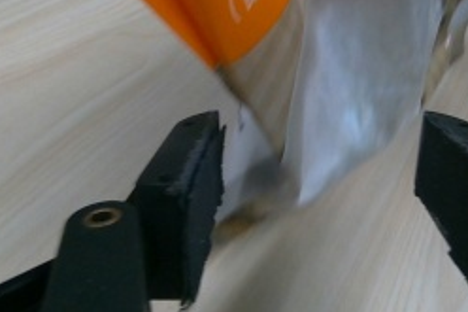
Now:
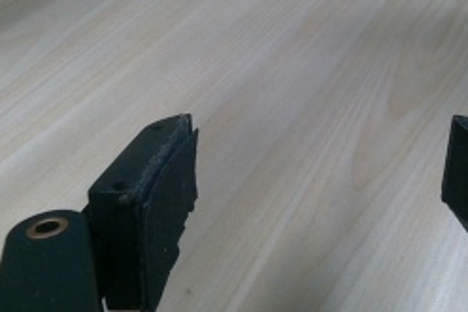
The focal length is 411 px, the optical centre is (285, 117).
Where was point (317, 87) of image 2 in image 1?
[350, 260]
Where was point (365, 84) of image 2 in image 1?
[406, 254]
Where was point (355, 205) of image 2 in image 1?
out of view
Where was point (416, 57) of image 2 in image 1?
hidden
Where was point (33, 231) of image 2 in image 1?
on the gripper
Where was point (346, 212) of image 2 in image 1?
out of view
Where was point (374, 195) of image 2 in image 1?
out of view
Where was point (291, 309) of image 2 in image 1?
out of view
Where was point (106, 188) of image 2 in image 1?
on the gripper
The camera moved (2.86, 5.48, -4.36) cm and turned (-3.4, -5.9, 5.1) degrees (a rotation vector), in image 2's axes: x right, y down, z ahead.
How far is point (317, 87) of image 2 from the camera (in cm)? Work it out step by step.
Same point in image 1: (350, 260)
Lens distortion: small
With the camera's turn undone = (350, 260) rotated by (3.4, 5.9, -5.1) degrees = (404, 228)
Shift in y = 228 - 87 = 141 px
Pixels from centre = 228 - 117 = 111 px
Depth = (focal length · move down - pixels from centre · move ahead) / shift = (411 · 5.48 - 111 · (-4.36)) / 141 = (2252.28 - (-483.96)) / 141 = 2736.24 / 141 = 19.4 cm
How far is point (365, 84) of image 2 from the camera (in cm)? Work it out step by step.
Same point in image 1: (406, 254)
Lens distortion: small
With the camera's turn undone = (406, 254) rotated by (3.4, 5.9, -5.1) degrees = (462, 219)
Shift in y = 219 - 84 = 135 px
Pixels from centre = 219 - 117 = 102 px
Depth = (focal length · move down - pixels from centre · move ahead) / shift = (411 · 5.48 - 102 · (-4.36)) / 135 = (2252.28 - (-444.72)) / 135 = 2697 / 135 = 20.0 cm
